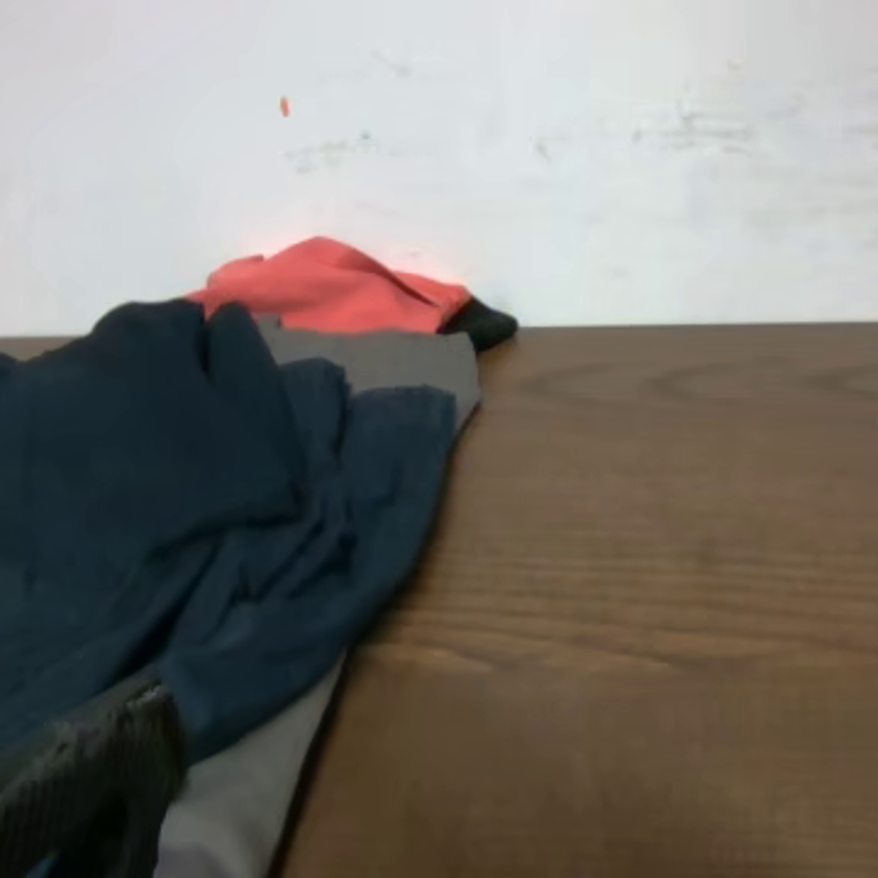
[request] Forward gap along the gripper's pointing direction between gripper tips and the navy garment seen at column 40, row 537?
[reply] 19.6 cm
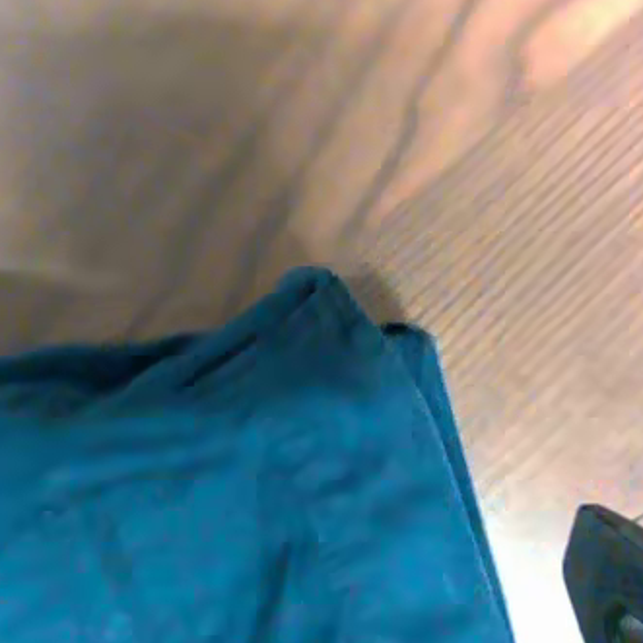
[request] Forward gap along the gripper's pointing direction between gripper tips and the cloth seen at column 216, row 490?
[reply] 9.2 cm
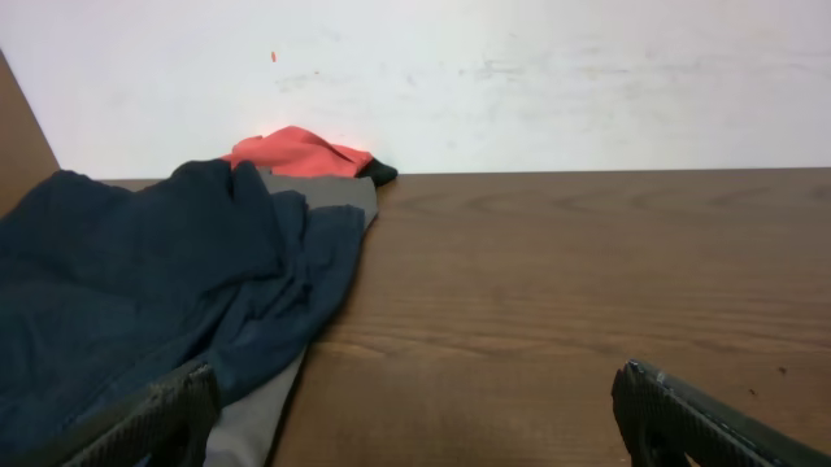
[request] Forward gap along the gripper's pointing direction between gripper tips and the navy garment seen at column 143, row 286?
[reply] 19.7 cm
